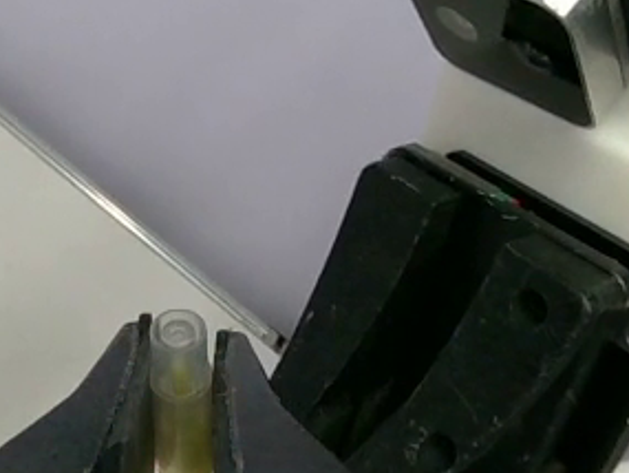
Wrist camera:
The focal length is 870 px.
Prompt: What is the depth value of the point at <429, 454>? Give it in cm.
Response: From the viewpoint of this photo, the point at <429, 454> is 17.1 centimeters away.

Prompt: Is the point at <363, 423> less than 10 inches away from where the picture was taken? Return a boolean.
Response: True

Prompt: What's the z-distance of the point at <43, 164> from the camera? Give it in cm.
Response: The distance between the lens and the point at <43, 164> is 74.4 centimeters.

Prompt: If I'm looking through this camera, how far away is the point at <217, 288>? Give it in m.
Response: Along the camera's viewing axis, the point at <217, 288> is 0.799 meters out.

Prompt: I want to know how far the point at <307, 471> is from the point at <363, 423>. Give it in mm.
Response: In the real scene, the point at <307, 471> and the point at <363, 423> are separated by 102 millimeters, point to point.

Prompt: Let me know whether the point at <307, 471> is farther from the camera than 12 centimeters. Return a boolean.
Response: False

